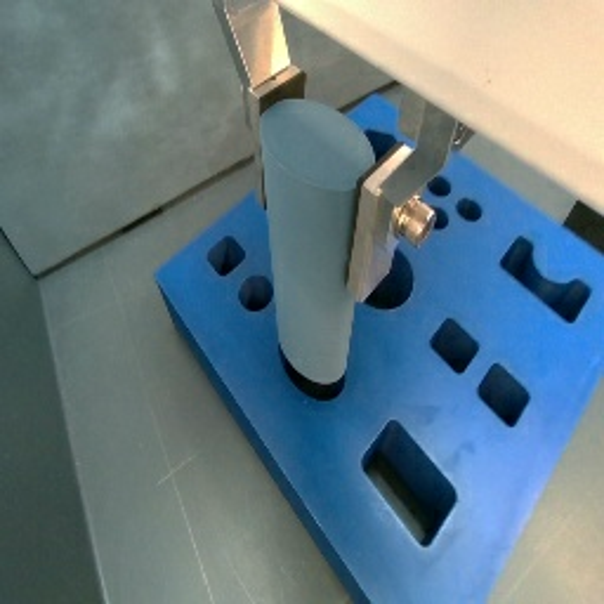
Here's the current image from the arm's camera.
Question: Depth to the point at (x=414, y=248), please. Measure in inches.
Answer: 10.0 inches

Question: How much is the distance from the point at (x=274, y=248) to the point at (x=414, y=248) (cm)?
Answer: 14.5 centimeters

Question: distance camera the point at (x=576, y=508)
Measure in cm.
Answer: 22.4 centimeters

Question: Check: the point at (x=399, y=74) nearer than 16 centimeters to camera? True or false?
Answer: true

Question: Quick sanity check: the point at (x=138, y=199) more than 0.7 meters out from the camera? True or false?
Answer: false

